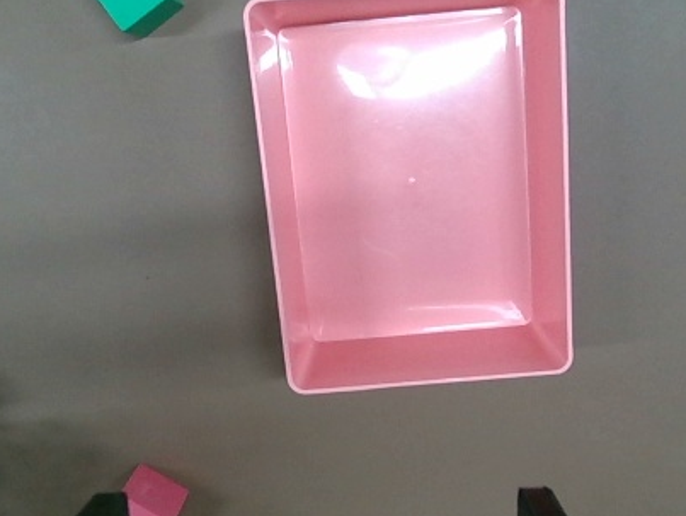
Q1. Point (562, 126) and point (436, 493): which is further from the camera?
[a] point (436, 493) [b] point (562, 126)
A1. a

Q2. Give me the direct distance from point (608, 104) to point (203, 123).
[a] 56.2cm [b] 24.4cm [c] 37.0cm
A2. c

Q3. Judging by depth only, is point (348, 138) nearer to the viewer than point (181, 486)?
[a] Yes [b] No
A3. a

Q4. Estimate how far from the lens point (203, 123) is.
[a] 61.2cm [b] 372.6cm [c] 111.8cm [d] 204.1cm
A4. a

Q5. Q: distance between point (562, 126) and point (610, 16)?
[a] 56.4cm [b] 110.3cm [c] 28.8cm [d] 14.7cm
A5. d

